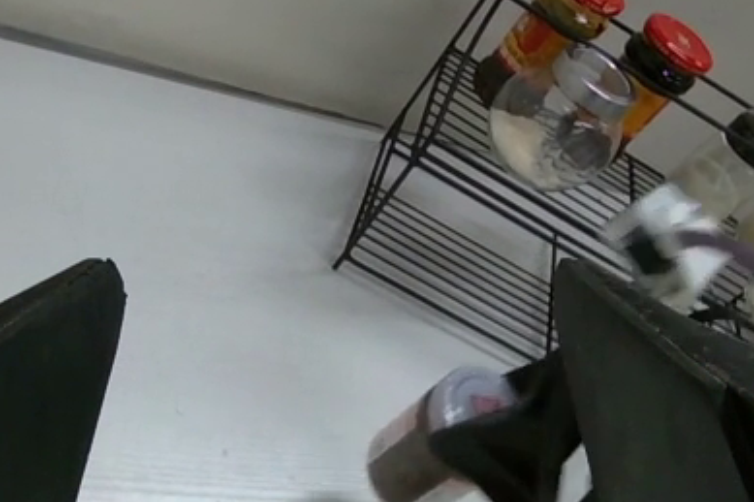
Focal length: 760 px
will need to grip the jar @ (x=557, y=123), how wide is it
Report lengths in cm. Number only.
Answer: 11.2
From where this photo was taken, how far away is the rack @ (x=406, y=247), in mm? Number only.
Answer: 718
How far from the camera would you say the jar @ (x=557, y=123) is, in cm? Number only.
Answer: 57.8
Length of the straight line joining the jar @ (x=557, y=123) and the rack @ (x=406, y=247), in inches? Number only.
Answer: 8.1
